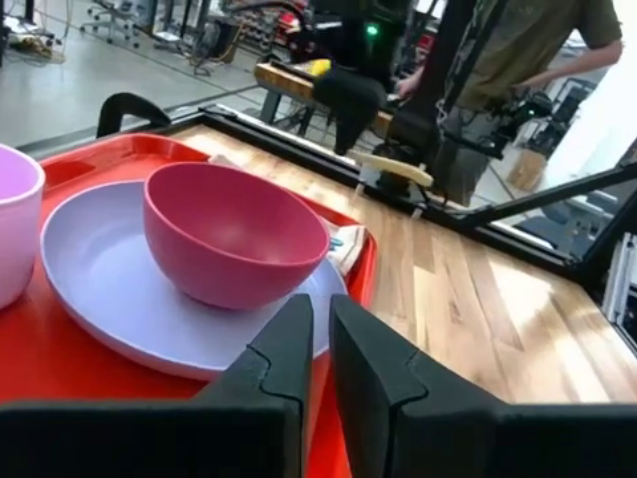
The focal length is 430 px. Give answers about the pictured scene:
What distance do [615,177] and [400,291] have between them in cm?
43.1

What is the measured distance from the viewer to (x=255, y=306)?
1.055ft

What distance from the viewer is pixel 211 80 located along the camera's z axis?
14.889ft

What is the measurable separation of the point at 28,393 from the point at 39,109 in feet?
9.86

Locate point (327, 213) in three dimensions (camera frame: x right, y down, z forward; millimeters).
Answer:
(10, -35, 584)

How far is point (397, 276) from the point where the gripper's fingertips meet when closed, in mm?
444

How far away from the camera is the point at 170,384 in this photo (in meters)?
0.28

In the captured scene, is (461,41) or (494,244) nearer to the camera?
(461,41)

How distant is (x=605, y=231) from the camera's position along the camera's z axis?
0.72 m

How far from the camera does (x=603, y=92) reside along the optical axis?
400.1 cm

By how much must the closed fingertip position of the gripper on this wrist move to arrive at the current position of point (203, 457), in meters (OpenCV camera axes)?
(-0.011, -0.002, -0.075)

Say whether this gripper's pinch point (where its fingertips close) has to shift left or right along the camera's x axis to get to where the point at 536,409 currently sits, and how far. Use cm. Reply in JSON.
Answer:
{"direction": "right", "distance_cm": 1.7}

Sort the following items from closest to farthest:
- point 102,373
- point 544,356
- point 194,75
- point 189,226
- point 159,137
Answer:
1. point 102,373
2. point 189,226
3. point 544,356
4. point 159,137
5. point 194,75

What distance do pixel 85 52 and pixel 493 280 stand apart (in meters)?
4.51

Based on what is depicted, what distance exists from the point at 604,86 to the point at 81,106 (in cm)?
434.5

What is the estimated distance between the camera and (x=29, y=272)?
0.907ft

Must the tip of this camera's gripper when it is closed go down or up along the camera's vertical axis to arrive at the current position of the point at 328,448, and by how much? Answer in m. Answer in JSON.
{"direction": "down", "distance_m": 0.111}

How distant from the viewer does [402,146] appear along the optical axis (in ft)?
2.41

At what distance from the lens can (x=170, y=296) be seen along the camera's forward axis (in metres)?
0.34

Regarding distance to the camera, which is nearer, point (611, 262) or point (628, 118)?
point (611, 262)

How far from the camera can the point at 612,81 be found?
395.3 cm

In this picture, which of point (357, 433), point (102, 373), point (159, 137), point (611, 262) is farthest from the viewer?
point (611, 262)

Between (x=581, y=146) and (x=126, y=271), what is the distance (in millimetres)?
4624

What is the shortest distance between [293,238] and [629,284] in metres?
0.61

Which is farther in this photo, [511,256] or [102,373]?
[511,256]

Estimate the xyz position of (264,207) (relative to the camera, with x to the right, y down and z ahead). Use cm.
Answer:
(-5.1, -2.9, 40.0)

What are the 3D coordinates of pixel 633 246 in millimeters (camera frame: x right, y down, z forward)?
(492, 12, 709)
